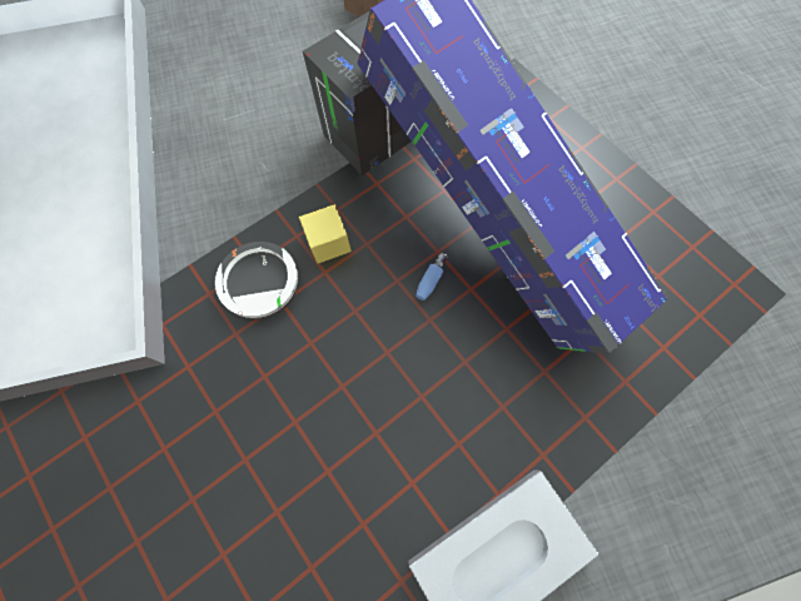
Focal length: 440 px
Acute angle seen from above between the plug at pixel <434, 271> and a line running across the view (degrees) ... 62
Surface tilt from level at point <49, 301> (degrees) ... 0
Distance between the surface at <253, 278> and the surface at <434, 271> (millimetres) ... 116
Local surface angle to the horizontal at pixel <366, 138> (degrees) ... 90
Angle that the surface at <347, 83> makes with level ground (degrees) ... 1
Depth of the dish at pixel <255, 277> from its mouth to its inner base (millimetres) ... 9
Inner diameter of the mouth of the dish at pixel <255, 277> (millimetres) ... 40
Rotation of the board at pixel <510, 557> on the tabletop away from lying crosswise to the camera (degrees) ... 32
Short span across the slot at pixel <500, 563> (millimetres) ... 23
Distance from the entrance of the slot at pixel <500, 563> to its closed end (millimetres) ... 7
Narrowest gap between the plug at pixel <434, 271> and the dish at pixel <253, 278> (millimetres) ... 75
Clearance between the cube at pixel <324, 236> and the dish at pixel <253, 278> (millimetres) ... 13
